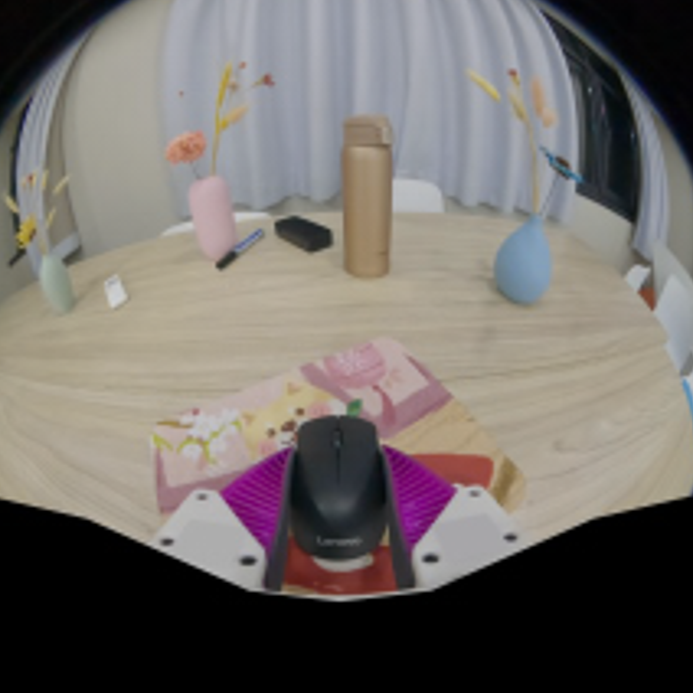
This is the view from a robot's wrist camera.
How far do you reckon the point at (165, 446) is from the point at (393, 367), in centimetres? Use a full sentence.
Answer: The distance separating the point at (165, 446) and the point at (393, 367) is roughly 21.8 centimetres.
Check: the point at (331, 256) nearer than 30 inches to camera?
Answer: Yes.
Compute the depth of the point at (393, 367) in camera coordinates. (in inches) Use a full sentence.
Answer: Looking through the camera, the point at (393, 367) is about 10.3 inches away.
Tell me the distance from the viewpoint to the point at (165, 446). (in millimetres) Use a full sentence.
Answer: Measured from the camera, the point at (165, 446) is 196 millimetres away.
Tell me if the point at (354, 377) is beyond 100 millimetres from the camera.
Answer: Yes.
